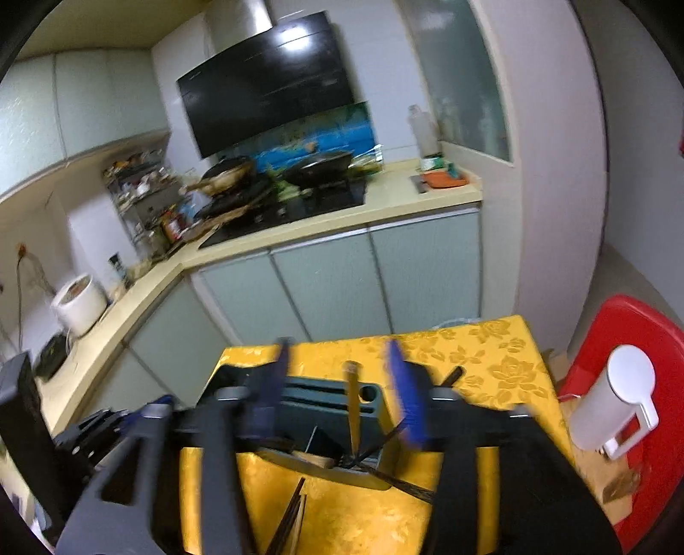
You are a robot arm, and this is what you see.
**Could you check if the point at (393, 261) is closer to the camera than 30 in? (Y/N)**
N

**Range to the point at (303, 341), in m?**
1.176

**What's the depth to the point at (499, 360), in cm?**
36.4

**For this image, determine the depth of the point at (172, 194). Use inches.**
51.2

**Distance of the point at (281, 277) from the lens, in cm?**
98.9

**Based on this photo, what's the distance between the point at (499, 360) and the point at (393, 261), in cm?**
57.9

